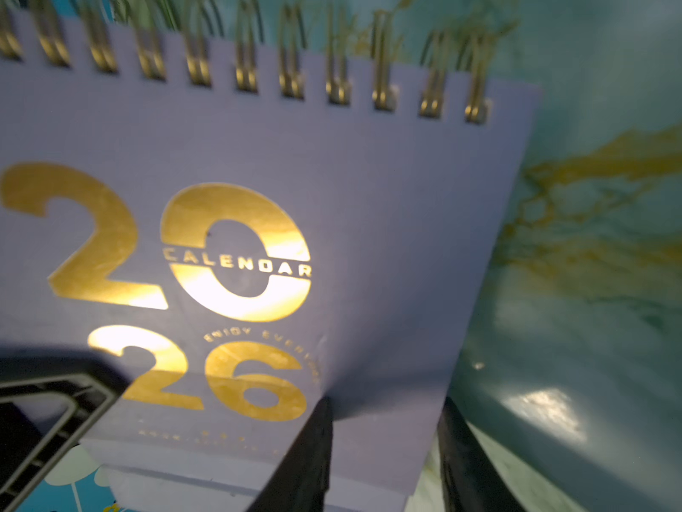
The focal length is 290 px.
How far away from the viewer does the spot at (246, 487) sit? Give it in cm. Round it.

15cm

Depth of the spot at (395, 132) from the viewer? Give it in cm. Round it.

5cm

What's the depth to the spot at (472, 450)? Give it in cm. Round it.

7cm

How far would I have to move to get from the spot at (472, 450) to the spot at (246, 487) in a straight line? Give it in cm. Round it.

13cm

Compared with the spot at (87, 493), is the spot at (152, 270) closer to the camera?

Yes

Distance of the spot at (128, 333) from the lens? Give it in cm. Round it.

10cm

What's the camera depth reading for the spot at (419, 403)? Give it in cm. Round it.

9cm

Based on this photo, what's the distance between the spot at (152, 270) and the spot at (419, 403)? Give it in cm. Round it.

8cm

